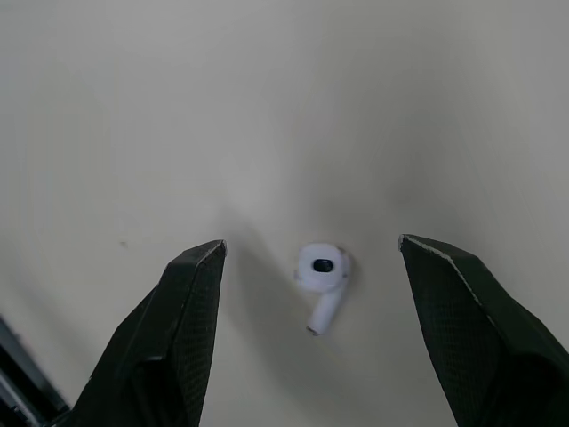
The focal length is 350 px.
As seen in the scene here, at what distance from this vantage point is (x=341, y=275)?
122 mm

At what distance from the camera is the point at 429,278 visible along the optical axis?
0.084 meters

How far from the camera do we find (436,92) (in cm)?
11.4

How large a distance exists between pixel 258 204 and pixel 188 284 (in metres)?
0.056

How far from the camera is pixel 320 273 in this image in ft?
0.404

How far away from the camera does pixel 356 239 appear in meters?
0.122

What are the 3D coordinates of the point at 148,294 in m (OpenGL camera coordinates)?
(-0.028, -0.017, -0.072)

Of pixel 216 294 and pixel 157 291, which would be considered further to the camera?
pixel 216 294

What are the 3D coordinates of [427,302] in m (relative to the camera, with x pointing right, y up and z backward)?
(0.035, -0.022, -0.086)

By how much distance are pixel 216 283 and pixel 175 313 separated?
1.44 inches

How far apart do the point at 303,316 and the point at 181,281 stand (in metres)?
0.066

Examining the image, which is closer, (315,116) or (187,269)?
(187,269)

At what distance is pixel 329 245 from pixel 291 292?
0.022m

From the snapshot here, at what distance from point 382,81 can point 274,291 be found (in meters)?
0.081

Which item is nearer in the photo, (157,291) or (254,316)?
(157,291)

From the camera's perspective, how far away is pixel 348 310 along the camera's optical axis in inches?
4.91

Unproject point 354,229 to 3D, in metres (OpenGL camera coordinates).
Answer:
(0.024, -0.005, -0.121)

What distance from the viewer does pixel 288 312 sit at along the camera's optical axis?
0.417 feet

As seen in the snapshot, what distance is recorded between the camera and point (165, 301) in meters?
0.067

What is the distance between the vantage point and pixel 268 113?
4.66 inches

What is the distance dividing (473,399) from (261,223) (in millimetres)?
80
